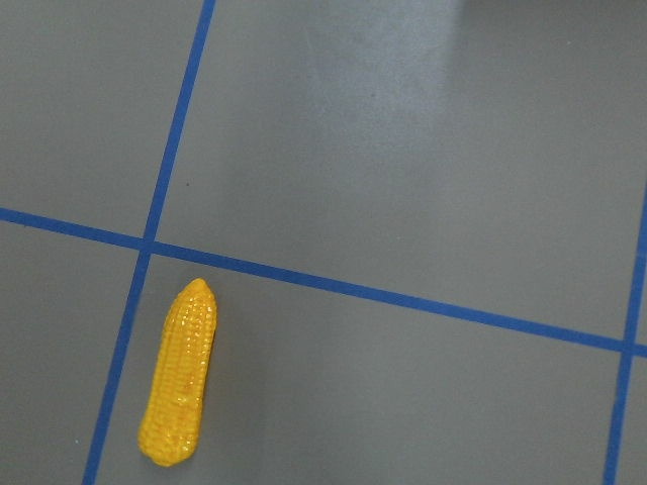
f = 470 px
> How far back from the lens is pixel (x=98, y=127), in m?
0.392 meters.
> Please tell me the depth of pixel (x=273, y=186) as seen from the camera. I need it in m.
0.388 meters.
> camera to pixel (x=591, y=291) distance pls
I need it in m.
0.383 meters.
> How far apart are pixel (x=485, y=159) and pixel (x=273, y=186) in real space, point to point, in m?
0.180 meters.
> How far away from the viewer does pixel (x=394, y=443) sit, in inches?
14.6 inches.
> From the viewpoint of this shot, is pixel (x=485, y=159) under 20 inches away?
Yep.
